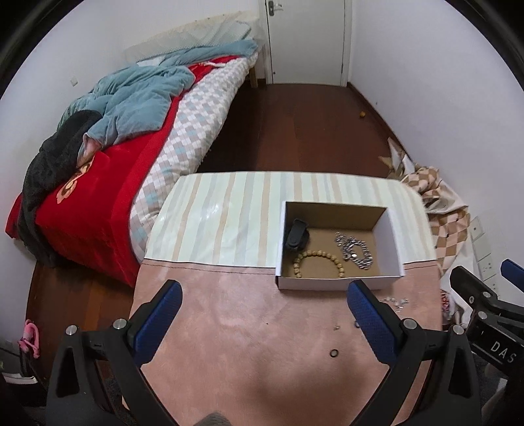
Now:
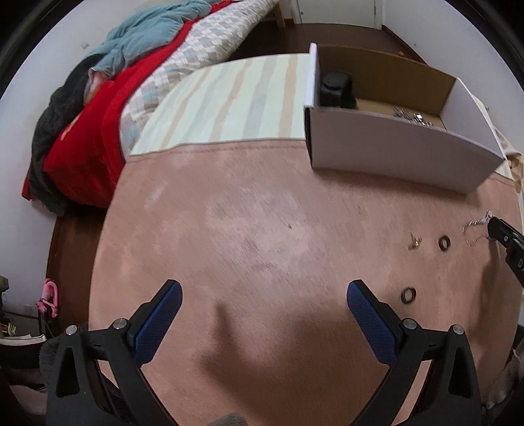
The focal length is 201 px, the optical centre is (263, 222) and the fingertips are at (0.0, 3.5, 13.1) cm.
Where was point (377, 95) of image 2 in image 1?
[325, 224]
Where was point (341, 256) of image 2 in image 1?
[295, 337]
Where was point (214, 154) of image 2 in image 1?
[215, 273]
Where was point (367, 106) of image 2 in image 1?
[317, 235]
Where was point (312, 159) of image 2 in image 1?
[278, 286]
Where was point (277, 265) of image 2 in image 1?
[261, 343]
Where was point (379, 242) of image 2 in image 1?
[316, 328]
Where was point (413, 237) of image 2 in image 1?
[336, 324]
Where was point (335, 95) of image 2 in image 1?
[294, 249]
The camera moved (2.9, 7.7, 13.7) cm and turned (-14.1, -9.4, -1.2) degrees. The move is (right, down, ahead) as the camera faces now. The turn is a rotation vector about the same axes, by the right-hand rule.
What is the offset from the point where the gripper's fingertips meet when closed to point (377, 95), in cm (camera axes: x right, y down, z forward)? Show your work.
Same point in image 1: (325, 224)
Lens distortion: too large to triangulate
Depth ≈ 17.4 cm
Right of the camera ≈ 13.5 cm
Down from the camera ≈ -15.0 cm
From the fingertips = (right, down, depth) - fingertips = (13.5, -15.0, 17.4) - (0.0, 3.5, 13.1) = (13.5, -18.5, 4.3) cm
Would the fingertips close on that exact spot? no
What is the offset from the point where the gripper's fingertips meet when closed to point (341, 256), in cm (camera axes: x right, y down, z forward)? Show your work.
Same point in image 1: (295, 337)
Lens distortion: too large to triangulate
Depth ≈ 14.2 cm
Right of the camera ≈ 5.8 cm
Down from the camera ≈ 2.6 cm
From the fingertips = (right, down, depth) - fingertips = (5.8, 2.6, 14.2) - (0.0, 3.5, 13.1) = (5.8, -0.9, 1.1) cm
Would the fingertips close on that exact spot? no
